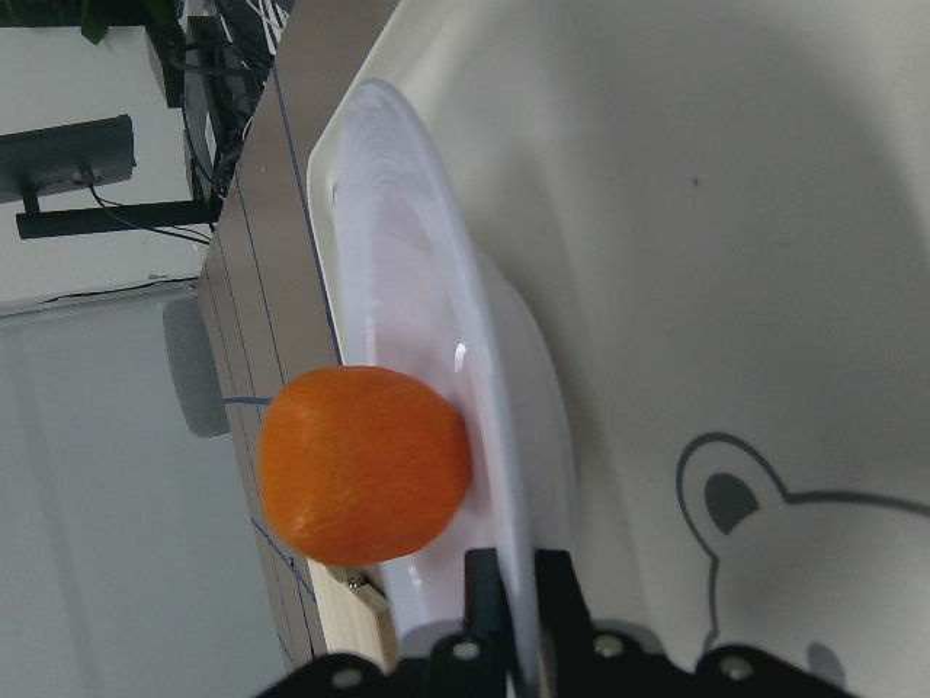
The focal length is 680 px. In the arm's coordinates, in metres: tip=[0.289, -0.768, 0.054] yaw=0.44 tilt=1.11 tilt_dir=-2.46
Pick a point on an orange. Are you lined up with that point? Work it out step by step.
Orange: pixel (365, 466)
Where the gripper would land if it went straight down: (671, 535)
Error right in the image ≈ -0.037 m
Error up in the image ≈ 0.022 m
Image right, in the arm's axes = (cos(yaw), sin(yaw)) = (cos(0.44), sin(0.44)) = (0.905, 0.426)
Image up, in the arm's axes = (-sin(yaw), cos(yaw)) = (-0.426, 0.905)
Move = error right · image right + error up · image up = -0.037 · (0.905, 0.426) + 0.022 · (-0.426, 0.905) = (-0.043, 0.004) m
New position = tip + move = (0.289, -0.768) + (-0.043, 0.004) = (0.246, -0.764) m
Distance to move = √((-0.043)² + 0.004²) = 0.043 m
Lined up (within 0.02 m)? 0.043 ≥ 0.02, so no
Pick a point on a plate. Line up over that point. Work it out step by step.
Plate: pixel (390, 247)
Where the gripper would land if it went straight down: (671, 535)
Error right in the image ≈ -0.112 m
Error up in the image ≈ 0.064 m
Image right, in the arm's axes = (cos(yaw), sin(yaw)) = (cos(0.44), sin(0.44)) = (0.905, 0.426)
Image up, in the arm's axes = (-sin(yaw), cos(yaw)) = (-0.426, 0.905)
Move = error right · image right + error up · image up = -0.112 · (0.905, 0.426) + 0.064 · (-0.426, 0.905) = (-0.129, 0.010) m
New position = tip + move = (0.289, -0.768) + (-0.129, 0.010) = (0.160, -0.758) m
Distance to move = √((-0.129)² + 0.010²) = 0.129 m
Lined up already (within 0.02 m)? 0.129 ≥ 0.02, so no
